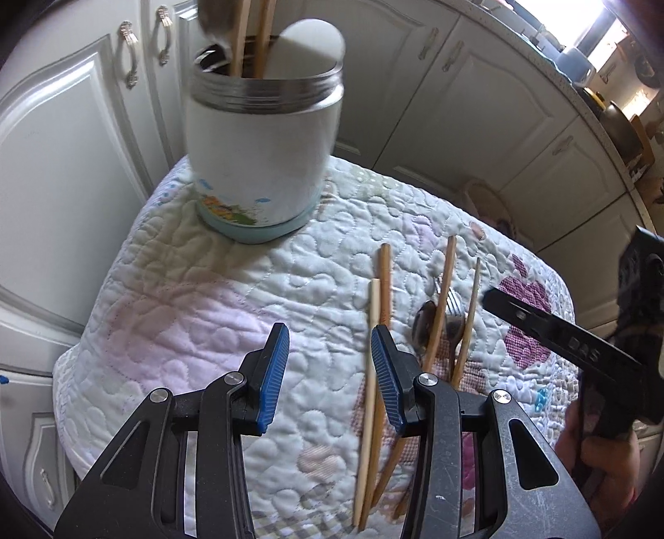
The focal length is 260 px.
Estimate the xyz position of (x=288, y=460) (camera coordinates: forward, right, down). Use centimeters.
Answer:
(13.6, -2.7, 12.6)

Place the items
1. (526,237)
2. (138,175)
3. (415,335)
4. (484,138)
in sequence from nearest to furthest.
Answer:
(415,335), (138,175), (484,138), (526,237)

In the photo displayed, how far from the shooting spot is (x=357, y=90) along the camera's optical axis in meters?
0.609

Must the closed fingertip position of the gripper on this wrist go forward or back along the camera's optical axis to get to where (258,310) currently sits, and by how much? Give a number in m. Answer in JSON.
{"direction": "forward", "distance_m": 0.041}

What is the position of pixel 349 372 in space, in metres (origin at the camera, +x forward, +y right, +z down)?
(0.171, 0.015, 0.071)

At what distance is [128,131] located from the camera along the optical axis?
0.824ft

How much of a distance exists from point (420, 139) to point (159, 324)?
833 millimetres

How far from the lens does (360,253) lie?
209mm

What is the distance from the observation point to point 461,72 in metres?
0.454

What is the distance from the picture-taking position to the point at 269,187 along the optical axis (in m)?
0.139

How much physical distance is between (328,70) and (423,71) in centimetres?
63.1

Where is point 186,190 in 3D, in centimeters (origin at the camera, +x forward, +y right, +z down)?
(19.2, -12.5, -7.1)

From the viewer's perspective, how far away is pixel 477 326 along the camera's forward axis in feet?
0.703

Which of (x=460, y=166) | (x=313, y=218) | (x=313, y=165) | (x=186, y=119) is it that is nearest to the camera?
(x=186, y=119)

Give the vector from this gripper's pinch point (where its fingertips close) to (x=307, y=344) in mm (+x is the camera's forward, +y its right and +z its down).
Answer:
(41, -14, 16)

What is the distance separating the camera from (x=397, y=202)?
23.7 cm

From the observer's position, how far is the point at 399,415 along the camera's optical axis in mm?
70

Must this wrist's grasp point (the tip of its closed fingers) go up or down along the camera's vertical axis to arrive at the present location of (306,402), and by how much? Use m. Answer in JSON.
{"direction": "down", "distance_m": 0.053}

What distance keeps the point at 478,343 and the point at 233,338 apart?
213 millimetres

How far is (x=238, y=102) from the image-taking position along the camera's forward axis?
90 millimetres

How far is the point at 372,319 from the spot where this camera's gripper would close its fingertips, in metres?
0.064

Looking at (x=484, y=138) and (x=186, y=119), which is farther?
(x=484, y=138)

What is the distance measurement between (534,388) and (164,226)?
0.413 metres

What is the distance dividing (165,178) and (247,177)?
13.4 cm

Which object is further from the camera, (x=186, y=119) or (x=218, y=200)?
(x=218, y=200)

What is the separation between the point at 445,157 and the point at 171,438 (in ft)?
3.013

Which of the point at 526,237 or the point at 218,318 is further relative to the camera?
the point at 526,237
